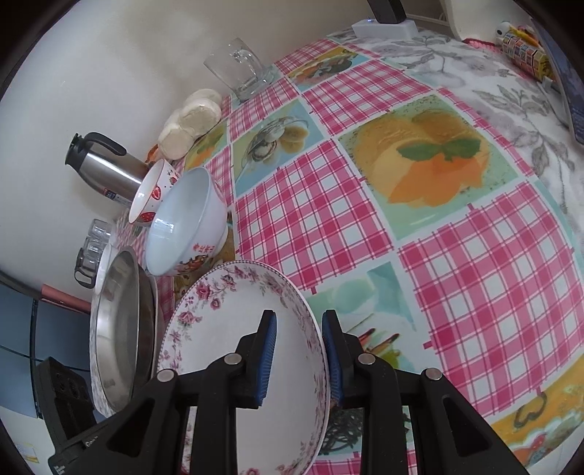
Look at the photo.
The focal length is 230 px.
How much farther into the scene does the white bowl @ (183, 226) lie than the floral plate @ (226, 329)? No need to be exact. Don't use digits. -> sixty millimetres
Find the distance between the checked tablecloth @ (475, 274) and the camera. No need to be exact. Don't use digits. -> one hundred millimetres
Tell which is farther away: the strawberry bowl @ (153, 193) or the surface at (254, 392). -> the strawberry bowl @ (153, 193)
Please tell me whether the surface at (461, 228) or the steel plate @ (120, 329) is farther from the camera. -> the steel plate @ (120, 329)
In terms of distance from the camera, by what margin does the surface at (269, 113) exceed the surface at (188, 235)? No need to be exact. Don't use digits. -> forty millimetres
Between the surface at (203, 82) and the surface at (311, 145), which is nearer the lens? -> the surface at (311, 145)
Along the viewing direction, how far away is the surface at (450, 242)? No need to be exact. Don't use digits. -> one hundred thirteen millimetres
